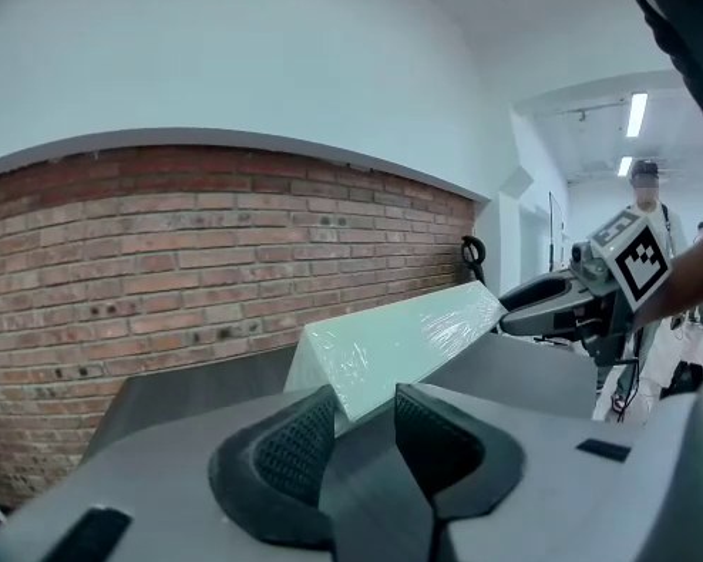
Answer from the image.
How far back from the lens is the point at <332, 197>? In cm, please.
The depth is 79.3 centimetres.

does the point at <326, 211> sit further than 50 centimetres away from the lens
Yes.

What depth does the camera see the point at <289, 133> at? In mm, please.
552 millimetres.

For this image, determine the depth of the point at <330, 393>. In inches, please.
4.0 inches or so.

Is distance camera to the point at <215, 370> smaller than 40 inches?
Yes.

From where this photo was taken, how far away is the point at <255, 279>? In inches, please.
26.6 inches, roughly.

